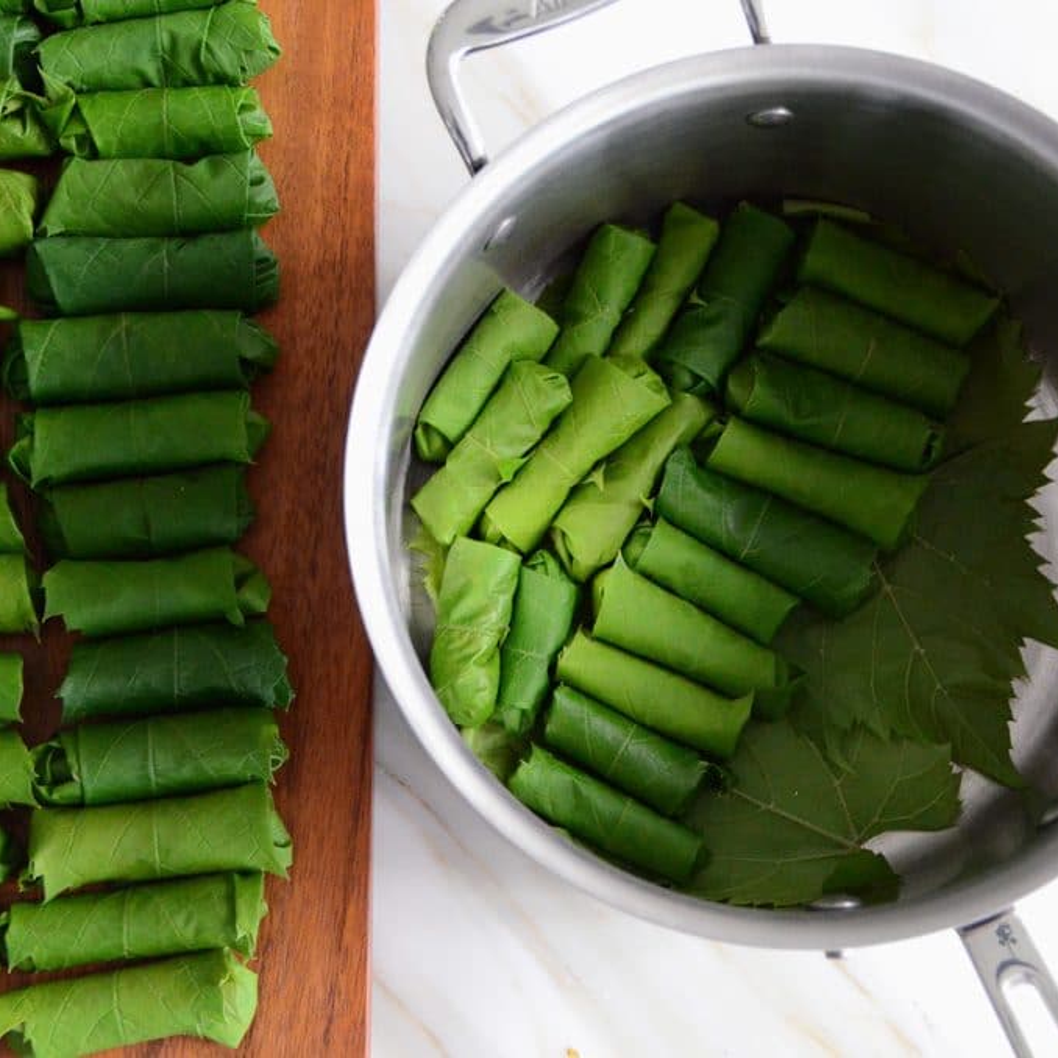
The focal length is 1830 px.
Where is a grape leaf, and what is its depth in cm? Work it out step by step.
Pixel: (949, 590)
Edges: (891, 737), (1019, 334)
Size in pixels = √((1019 - 891)² + (737 - 334)²) = 423 px
Physical size ≈ 12.8 cm
Depth = focal length × physical size / size in pixels = 1830 × 12.8 / 423 = 55.4 cm
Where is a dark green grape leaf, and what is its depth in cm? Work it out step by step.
Pixel: (816, 813)
Edges: (688, 884), (957, 773)
Size in pixels = √((957 - 688)² + (884 - 773)²) = 291 px
Physical size ≈ 8.6 cm
Depth = focal length × physical size / size in pixels = 1830 × 8.6 / 291 = 54.1 cm
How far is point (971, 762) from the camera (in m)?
0.55
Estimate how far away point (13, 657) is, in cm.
55.5
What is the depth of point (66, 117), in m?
0.57
